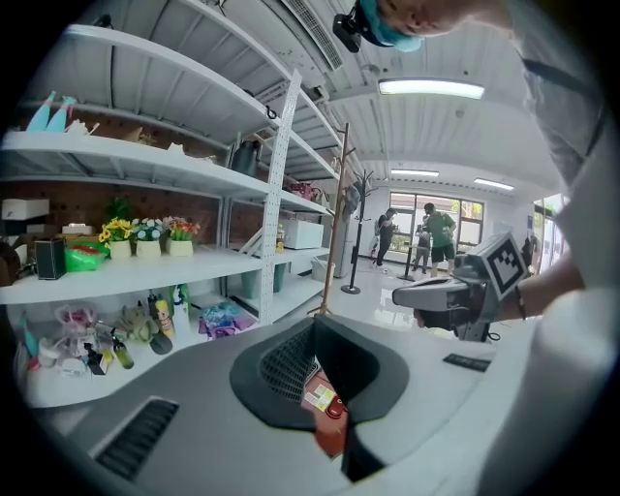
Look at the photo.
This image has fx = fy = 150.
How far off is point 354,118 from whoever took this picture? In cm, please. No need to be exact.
201 centimeters, roughly.
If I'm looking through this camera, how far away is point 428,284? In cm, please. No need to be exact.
Roughly 21 centimeters from the viewpoint.
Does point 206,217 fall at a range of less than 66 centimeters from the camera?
no
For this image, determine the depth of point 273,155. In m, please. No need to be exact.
Estimated at 0.74 meters.
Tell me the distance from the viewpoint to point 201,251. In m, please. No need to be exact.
0.78 meters from the camera.
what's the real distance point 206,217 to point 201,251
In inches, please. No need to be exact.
Straight line: 16 inches.
